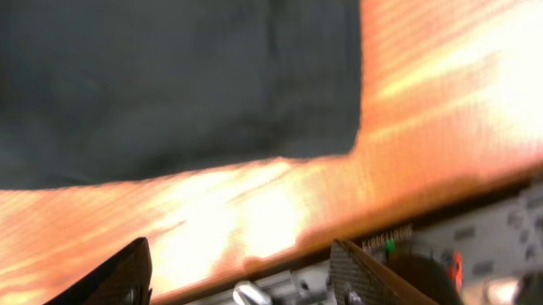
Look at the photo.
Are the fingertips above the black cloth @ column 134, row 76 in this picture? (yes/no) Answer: No.
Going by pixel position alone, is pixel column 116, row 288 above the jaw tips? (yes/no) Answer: No.
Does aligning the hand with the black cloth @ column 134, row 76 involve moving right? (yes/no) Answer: No.
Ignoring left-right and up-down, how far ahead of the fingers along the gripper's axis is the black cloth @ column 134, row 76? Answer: 197mm.
